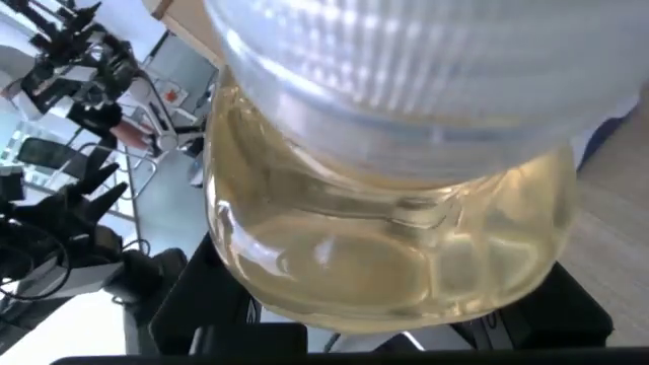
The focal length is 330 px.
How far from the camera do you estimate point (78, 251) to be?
1.417 feet

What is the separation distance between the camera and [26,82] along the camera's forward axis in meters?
1.02

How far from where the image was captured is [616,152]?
355 millimetres

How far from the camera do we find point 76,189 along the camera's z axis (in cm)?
46.6

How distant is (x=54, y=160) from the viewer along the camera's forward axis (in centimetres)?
198.5

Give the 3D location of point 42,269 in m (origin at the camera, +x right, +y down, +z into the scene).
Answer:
(-0.358, 0.112, 0.418)

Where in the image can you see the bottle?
[397,203]

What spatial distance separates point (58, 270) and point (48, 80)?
921 mm

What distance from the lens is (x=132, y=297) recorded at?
0.51 m

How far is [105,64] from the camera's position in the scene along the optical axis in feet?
3.90

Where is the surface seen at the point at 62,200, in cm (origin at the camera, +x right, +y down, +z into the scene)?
(-34.2, 2.5, 43.1)

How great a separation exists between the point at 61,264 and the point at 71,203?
79mm

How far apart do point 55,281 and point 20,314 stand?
60 mm

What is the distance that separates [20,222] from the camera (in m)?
0.40
